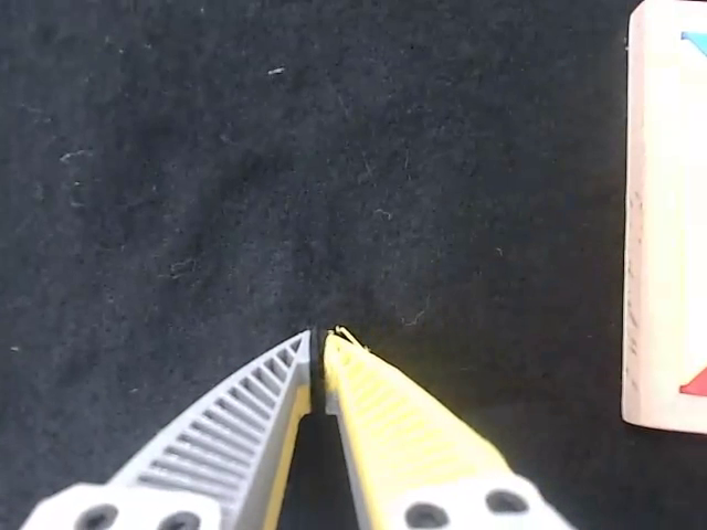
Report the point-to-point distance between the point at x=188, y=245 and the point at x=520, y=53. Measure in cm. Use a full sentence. distance from the point at x=188, y=245 to the point at x=520, y=53 is roughly 10.8cm
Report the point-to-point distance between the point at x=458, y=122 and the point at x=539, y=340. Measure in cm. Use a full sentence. distance from the point at x=458, y=122 to the point at x=539, y=340 is roughly 6.4cm
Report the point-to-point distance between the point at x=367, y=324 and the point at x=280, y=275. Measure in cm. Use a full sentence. distance from the point at x=367, y=324 to the point at x=280, y=275 is roughly 2.7cm
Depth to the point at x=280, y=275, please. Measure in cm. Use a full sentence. The distance between the lens and the point at x=280, y=275 is 13.4cm.
